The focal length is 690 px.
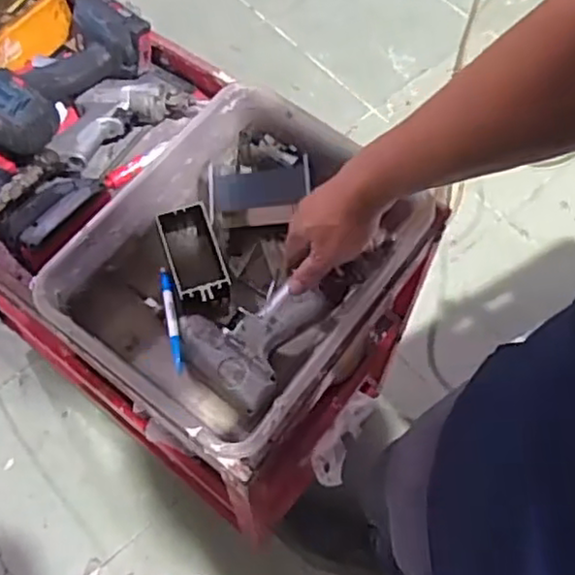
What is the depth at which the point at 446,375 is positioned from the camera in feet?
4.673

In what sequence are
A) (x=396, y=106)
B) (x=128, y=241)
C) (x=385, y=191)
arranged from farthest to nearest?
(x=396, y=106) → (x=128, y=241) → (x=385, y=191)

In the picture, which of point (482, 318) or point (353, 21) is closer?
point (482, 318)

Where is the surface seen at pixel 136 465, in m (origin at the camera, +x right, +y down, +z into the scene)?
(-0.288, 0.337, 1.317)

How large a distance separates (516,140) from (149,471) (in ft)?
3.418

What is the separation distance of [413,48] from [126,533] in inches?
52.59

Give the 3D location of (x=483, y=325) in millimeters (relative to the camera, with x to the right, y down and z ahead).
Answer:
(402, 76, 1443)

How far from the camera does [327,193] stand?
2.013 feet

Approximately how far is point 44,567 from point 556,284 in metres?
1.129

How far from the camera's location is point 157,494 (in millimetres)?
1299

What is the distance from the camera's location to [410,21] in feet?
5.937

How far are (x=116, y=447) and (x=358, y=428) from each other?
0.468 metres

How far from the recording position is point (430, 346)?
1448 millimetres

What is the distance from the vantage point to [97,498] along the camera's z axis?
1.291 m

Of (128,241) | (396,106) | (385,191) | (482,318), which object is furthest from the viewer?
(396,106)

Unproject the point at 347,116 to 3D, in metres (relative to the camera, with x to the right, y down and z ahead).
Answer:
(0.149, -0.424, 1.687)

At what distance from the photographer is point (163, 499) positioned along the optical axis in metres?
1.297

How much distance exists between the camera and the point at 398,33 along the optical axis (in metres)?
1.793

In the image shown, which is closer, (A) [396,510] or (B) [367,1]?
(A) [396,510]

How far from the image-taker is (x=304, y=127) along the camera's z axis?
75.8 cm

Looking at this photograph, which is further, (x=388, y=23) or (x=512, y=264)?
(x=388, y=23)

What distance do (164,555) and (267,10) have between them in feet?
4.471

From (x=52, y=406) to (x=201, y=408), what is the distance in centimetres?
77.5
